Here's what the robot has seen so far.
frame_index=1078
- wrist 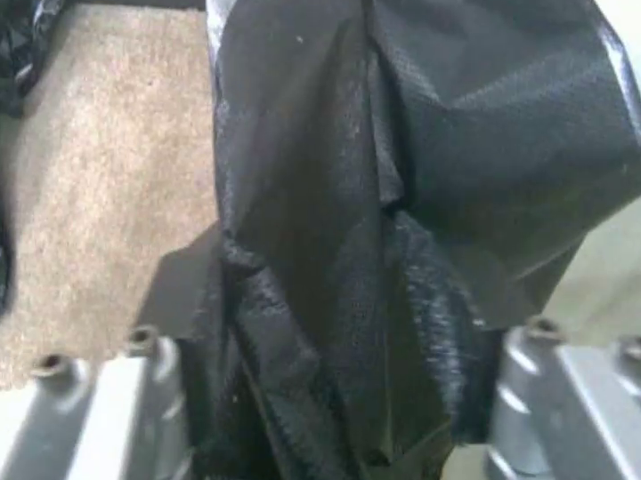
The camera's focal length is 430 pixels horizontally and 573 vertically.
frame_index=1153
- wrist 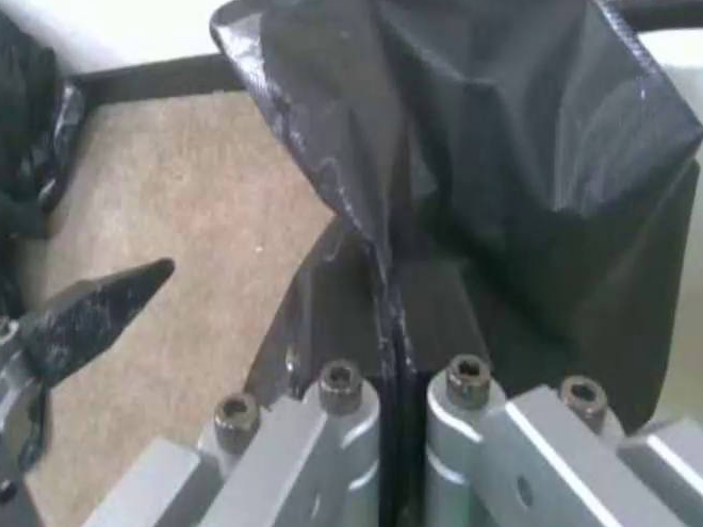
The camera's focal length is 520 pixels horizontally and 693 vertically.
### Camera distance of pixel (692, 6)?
420 millimeters

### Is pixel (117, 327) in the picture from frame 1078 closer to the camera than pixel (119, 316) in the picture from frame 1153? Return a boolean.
false

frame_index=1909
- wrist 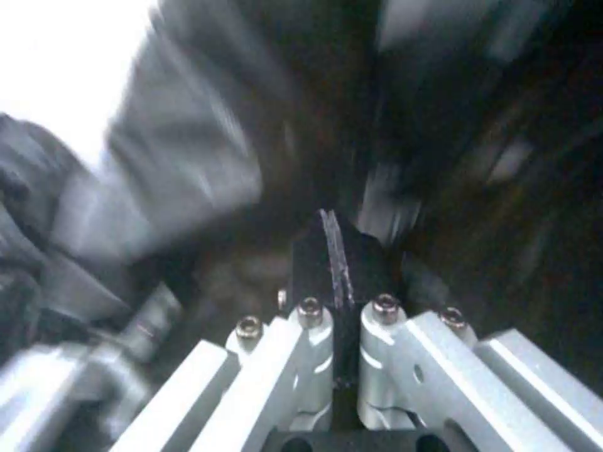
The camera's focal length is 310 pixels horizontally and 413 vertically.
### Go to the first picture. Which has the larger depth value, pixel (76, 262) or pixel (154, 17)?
pixel (154, 17)

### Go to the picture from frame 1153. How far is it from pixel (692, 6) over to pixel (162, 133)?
630 millimeters

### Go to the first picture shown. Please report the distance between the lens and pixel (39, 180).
597 millimeters

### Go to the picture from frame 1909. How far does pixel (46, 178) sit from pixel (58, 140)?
60 millimeters

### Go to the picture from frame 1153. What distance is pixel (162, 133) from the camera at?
731 millimeters

